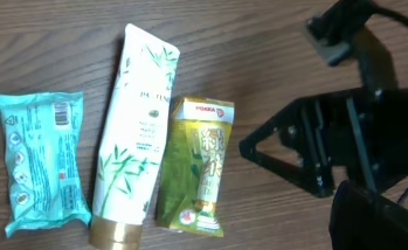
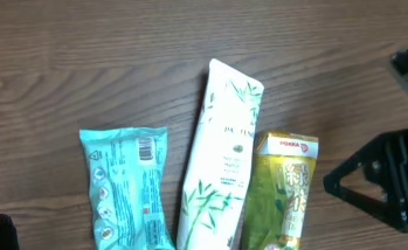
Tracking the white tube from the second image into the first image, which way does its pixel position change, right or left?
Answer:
left
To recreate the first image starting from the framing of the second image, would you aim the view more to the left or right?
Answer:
right
